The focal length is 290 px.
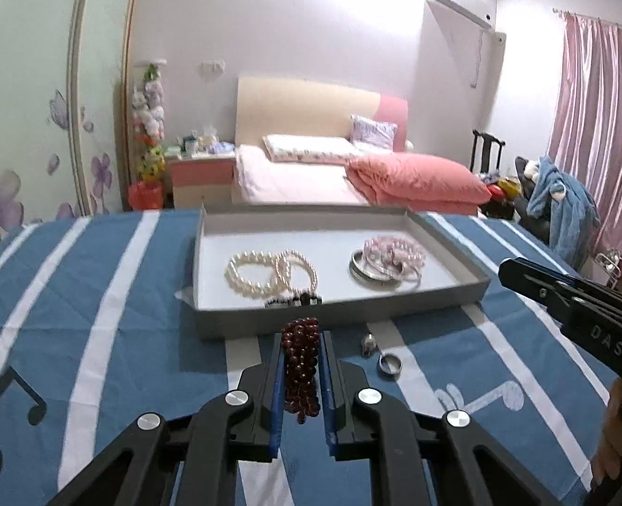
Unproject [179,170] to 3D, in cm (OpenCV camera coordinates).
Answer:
(-88.5, -57.1, 176.7)

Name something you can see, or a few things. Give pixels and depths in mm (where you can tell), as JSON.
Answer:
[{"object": "small silver trinket", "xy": [368, 343], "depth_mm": 231}, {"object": "grey tray", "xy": [397, 317], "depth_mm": 271}, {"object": "bedside cabinet", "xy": [200, 176], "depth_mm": 1828}, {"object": "pink bead bracelet", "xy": [392, 250]}, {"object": "cloth", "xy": [93, 317], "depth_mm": 213}, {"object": "pink bed", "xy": [303, 180], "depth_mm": 1553}]

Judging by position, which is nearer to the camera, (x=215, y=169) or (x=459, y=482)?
(x=459, y=482)

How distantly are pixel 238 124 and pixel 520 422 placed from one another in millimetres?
2233

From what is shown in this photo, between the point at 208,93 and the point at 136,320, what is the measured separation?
2.134m

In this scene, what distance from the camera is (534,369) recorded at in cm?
22.1

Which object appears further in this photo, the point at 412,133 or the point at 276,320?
the point at 412,133

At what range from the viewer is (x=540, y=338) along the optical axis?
0.263 metres

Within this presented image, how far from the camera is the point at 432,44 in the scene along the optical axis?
203.2 cm

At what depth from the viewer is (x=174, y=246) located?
13.11 inches

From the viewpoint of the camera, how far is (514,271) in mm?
146

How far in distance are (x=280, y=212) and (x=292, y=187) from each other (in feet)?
3.545

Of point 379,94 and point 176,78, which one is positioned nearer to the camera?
point 176,78

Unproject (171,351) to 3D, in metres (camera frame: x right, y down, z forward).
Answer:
(-0.112, 0.078, 0.203)

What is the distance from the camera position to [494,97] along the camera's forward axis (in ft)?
7.753

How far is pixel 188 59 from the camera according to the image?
163.6 centimetres

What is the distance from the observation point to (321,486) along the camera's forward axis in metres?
0.132

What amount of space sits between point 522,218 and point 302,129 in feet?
5.971
